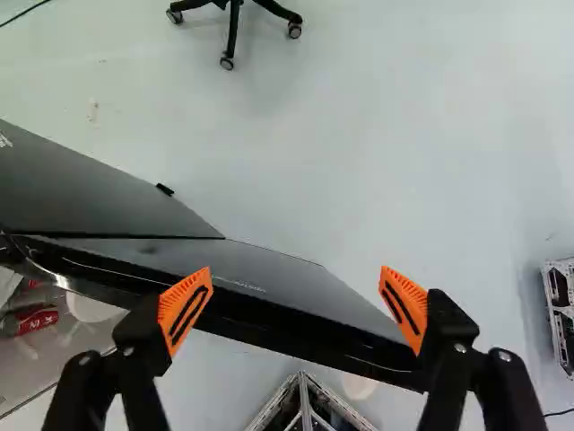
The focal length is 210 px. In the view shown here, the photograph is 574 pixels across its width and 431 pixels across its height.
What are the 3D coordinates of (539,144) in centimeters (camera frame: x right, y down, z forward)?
(128.3, -42.0, 107.9)

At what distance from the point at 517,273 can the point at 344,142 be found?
3.481 ft

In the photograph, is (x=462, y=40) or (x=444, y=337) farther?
(x=462, y=40)

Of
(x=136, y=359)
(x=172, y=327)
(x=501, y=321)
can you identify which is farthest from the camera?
(x=501, y=321)

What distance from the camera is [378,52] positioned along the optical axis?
1.090m

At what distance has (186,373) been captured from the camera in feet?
3.057

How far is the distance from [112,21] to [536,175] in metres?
2.361

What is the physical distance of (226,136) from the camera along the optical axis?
41.01 inches

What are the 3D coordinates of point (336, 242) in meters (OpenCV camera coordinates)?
(0.196, 0.088, 1.011)

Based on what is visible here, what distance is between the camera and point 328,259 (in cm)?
100.3

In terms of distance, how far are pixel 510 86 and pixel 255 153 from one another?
1.395m

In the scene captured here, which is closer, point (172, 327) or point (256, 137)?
point (172, 327)

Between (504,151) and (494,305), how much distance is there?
2.539ft

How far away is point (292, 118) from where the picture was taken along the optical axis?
105.7cm

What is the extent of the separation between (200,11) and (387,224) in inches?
57.30

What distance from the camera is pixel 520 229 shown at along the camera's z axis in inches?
41.03

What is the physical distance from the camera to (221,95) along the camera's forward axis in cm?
105.7

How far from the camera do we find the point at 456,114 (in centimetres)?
107.6

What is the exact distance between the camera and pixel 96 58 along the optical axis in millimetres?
1057

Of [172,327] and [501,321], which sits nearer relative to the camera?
[172,327]

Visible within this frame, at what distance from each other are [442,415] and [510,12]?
6.633 feet

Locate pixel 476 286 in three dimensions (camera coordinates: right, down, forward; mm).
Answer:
(869, 300, 1012)

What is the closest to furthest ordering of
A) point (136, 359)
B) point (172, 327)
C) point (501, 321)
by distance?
point (136, 359) < point (172, 327) < point (501, 321)
